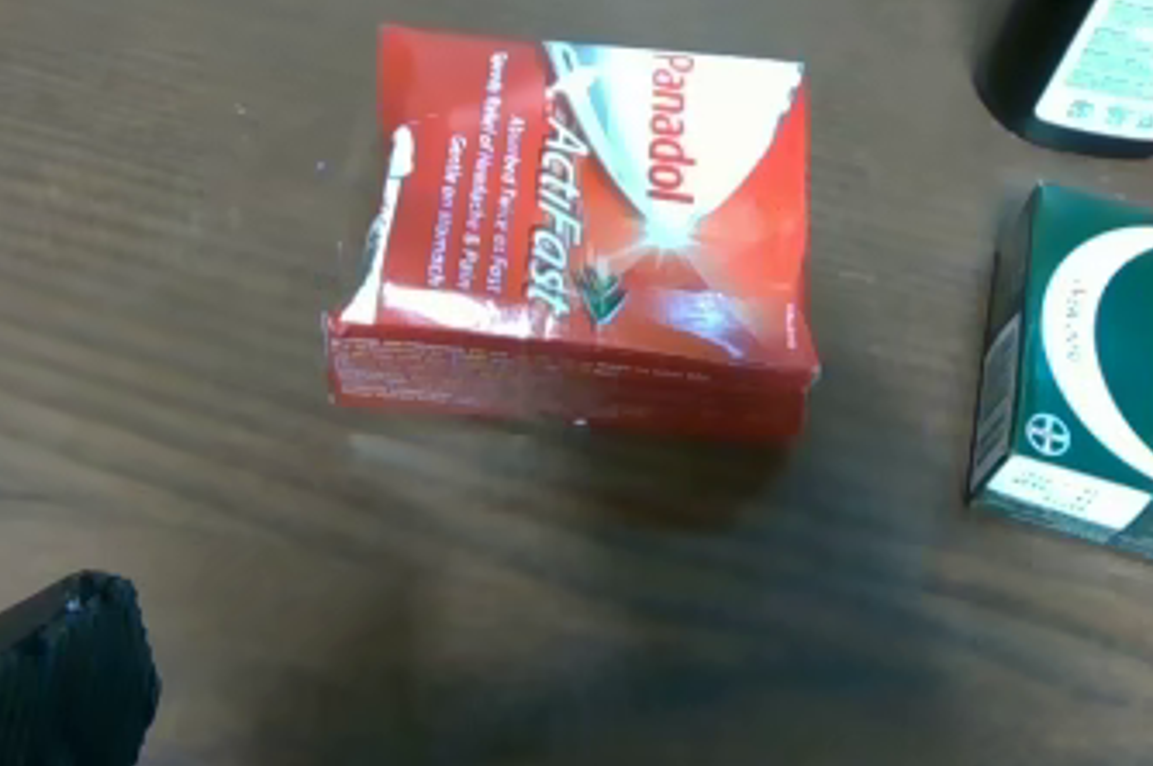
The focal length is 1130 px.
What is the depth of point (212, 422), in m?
0.206
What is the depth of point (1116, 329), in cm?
20.5
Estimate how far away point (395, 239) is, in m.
0.191
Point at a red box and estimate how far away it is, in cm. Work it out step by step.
Position in the image: (581, 295)
Edges: (377, 214), (803, 254)
Span in the image = √((803 − 377)² + (254 − 214)²) = 428 px
True span ≈ 7.6 cm
Depth = focal length × true span / span in the image = 1130 × 7.6 / 428 = 20.1 cm
